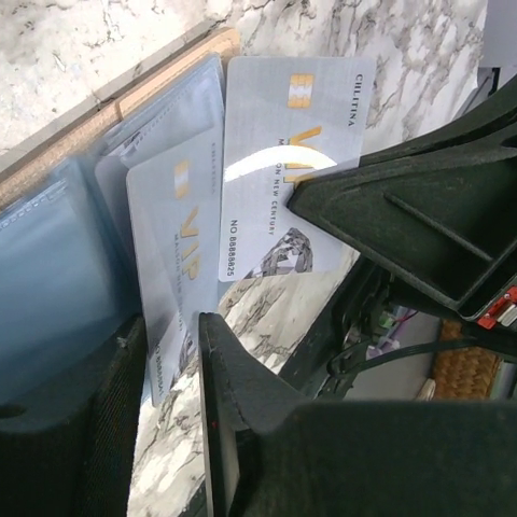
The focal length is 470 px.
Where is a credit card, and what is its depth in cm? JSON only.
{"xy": [296, 97], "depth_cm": 16.3}
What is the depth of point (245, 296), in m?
0.23
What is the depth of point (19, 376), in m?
0.13
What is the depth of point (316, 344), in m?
0.32
